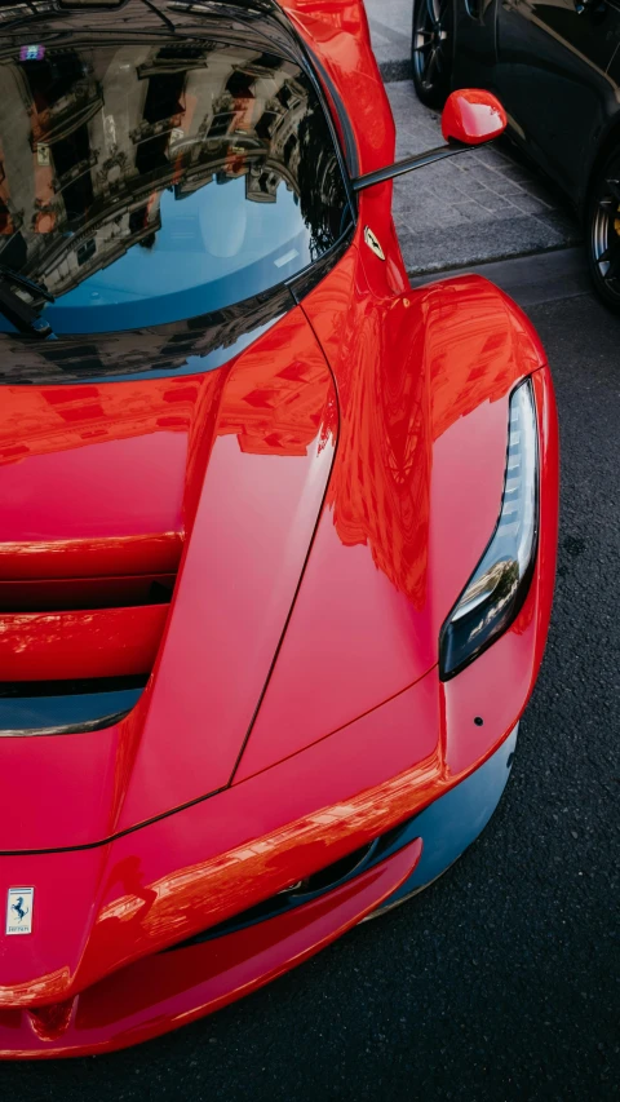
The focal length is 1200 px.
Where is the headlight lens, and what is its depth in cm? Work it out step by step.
Location: (501, 551)
Edge pixels: (444, 680), (530, 380)
Size in the image = √((530 − 444)² + (680 − 380)²) = 312 px
Real size ≈ 56.7 cm
Depth = focal length × real size ÷ size in the image = 1200 × 56.7 ÷ 312 = 218.1 cm
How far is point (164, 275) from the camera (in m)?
2.489
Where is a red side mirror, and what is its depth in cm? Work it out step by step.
Location: (473, 116)
Edge pixels: (442, 116), (505, 118)
Size in the image = √((505 − 442)² + (118 − 116)²) = 63 px
Real size ≈ 15.6 cm
Depth = focal length × real size ÷ size in the image = 1200 × 15.6 ÷ 63 = 297.1 cm
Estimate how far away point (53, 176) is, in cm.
258.3
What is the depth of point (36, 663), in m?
2.023
